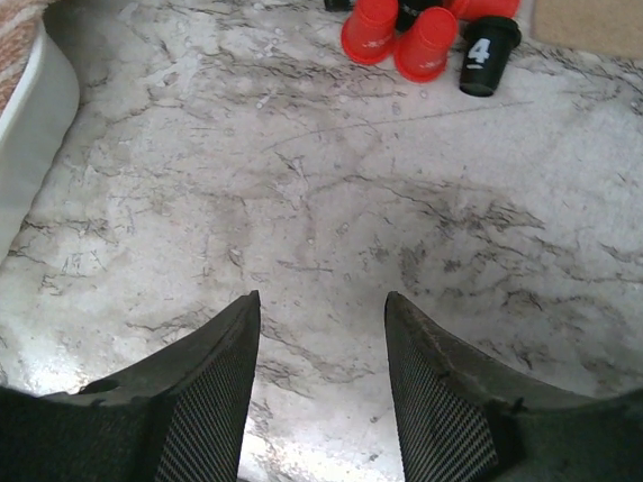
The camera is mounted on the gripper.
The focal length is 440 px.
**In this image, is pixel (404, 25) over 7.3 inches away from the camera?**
yep

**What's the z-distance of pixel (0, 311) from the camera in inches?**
11.1 inches

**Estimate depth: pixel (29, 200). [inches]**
11.0 inches

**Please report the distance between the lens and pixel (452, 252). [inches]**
11.3 inches

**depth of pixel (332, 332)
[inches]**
11.1 inches

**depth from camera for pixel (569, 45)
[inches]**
11.9 inches

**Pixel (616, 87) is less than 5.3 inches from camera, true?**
nope

